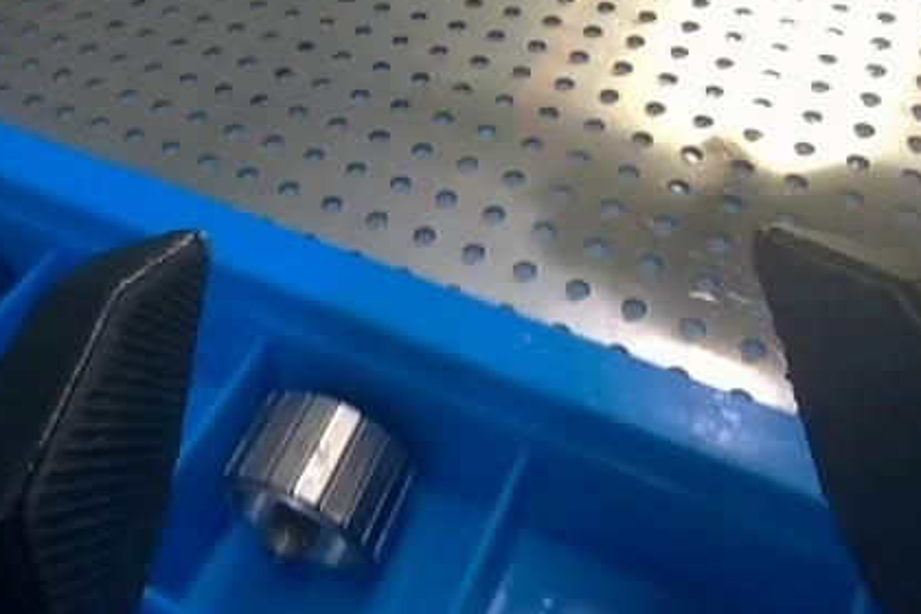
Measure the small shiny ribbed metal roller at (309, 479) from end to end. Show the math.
Actual span: about 3.2 cm
Opposite edges: (238, 451), (397, 514)
Span in the image = sqrt((397 - 238)^2 + (514 - 451)^2) = 171 px
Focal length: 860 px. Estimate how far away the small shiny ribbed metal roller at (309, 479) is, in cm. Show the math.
Depth = focal length * actual span / span in the image = 860 * 3.2 / 171 = 16.1 cm
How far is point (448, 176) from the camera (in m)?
0.256
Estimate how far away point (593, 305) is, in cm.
22.0
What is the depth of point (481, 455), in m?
0.160
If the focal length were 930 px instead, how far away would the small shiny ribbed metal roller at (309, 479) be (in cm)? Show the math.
Depth = focal length * actual span / span in the image = 930 * 3.2 / 171 = 17.4 cm
